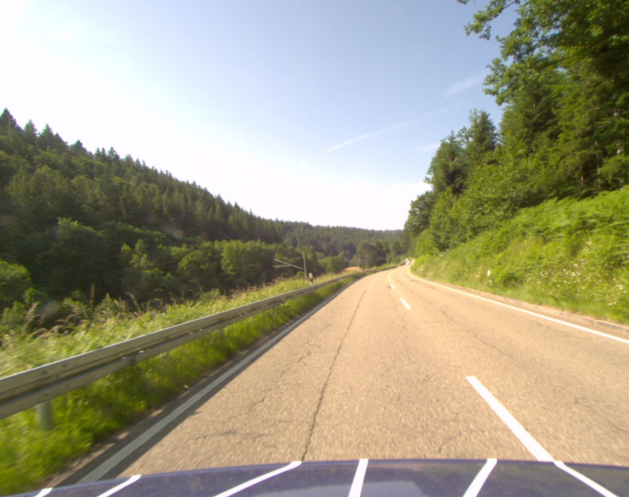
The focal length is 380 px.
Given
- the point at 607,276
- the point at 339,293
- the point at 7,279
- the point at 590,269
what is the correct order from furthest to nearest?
the point at 7,279 > the point at 339,293 > the point at 590,269 > the point at 607,276

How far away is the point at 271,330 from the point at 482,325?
532 cm

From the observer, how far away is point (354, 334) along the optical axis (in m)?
9.11

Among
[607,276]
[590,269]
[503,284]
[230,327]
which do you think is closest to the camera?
[230,327]

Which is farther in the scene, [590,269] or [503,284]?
[503,284]

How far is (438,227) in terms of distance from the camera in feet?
155

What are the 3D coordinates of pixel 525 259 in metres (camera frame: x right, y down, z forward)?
(9.59, 0.48, 15.97)

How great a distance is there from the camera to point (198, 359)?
6434 mm

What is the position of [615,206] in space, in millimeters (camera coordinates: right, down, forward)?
(9258, -1311, 10564)

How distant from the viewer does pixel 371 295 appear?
1945 centimetres

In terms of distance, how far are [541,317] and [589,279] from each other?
1.78 m

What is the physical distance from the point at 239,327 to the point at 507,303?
1017 centimetres

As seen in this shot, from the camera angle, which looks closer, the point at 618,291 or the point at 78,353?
the point at 78,353

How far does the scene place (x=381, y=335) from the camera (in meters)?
8.76

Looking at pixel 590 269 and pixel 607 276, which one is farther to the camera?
pixel 590 269

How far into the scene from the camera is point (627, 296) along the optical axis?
320 inches

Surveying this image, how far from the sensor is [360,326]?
1007cm

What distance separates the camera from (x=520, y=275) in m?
14.6

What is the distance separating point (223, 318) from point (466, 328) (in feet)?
19.1

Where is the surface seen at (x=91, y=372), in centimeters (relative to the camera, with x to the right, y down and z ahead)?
(-225, 129, 419)

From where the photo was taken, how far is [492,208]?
24.5m

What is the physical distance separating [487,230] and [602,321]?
1794 cm

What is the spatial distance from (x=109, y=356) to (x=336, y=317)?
8065 millimetres
